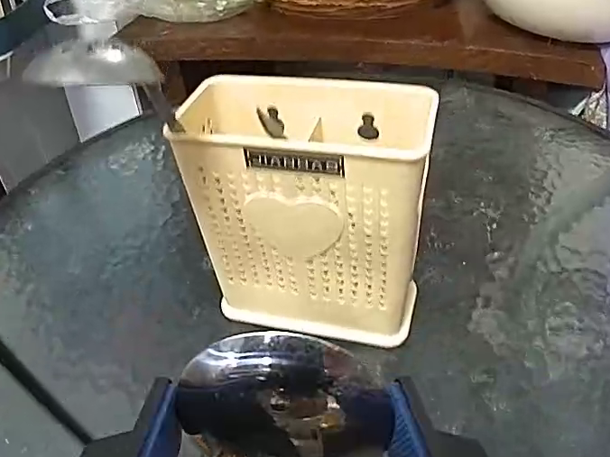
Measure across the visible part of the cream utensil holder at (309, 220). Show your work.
Real size ≈ 13.6 cm
Opposite edges: (187, 192), (420, 218)
Size in pixels = √((420 - 187)² + (218 - 192)²) = 234 px
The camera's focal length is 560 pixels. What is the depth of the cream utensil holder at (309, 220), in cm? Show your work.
Depth = focal length × real size / size in pixels = 560 × 13.6 / 234 = 32.5 cm
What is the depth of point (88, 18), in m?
0.81
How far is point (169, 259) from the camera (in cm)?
46.0
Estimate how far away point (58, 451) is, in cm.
33.3
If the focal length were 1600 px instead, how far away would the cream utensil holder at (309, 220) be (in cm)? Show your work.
Depth = focal length × real size / size in pixels = 1600 × 13.6 / 234 = 93.0 cm
